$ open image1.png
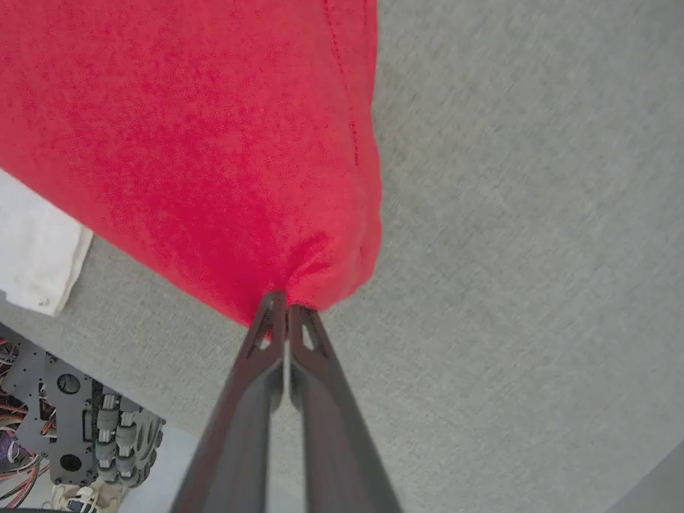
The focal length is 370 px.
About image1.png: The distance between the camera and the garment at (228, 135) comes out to thirteen centimetres.
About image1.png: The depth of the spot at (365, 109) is fourteen centimetres.
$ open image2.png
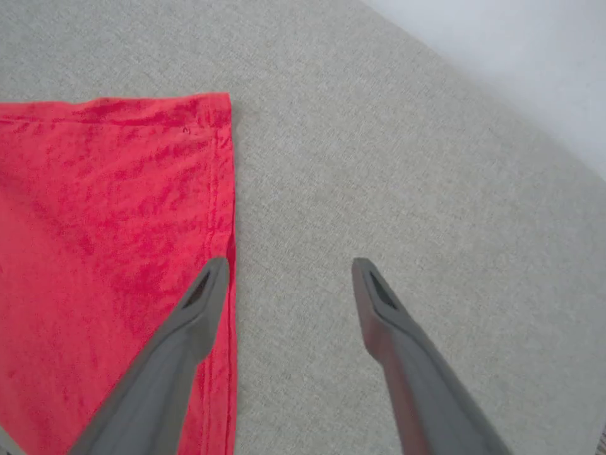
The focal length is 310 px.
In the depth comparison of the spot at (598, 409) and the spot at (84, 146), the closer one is the spot at (84, 146).
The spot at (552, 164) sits thirty-one centimetres from the camera.
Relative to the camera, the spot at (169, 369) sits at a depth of seven centimetres.
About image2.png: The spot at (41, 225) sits twenty centimetres from the camera.
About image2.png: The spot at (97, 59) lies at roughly twenty-four centimetres from the camera.
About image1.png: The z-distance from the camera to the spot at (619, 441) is twenty-four centimetres.
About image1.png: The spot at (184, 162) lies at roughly thirteen centimetres from the camera.
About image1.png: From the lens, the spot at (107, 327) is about sixteen centimetres away.
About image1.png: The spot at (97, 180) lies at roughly thirteen centimetres from the camera.
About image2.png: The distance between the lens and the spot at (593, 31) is twenty-nine centimetres.
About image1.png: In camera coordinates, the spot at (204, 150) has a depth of thirteen centimetres.
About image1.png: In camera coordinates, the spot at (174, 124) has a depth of thirteen centimetres.
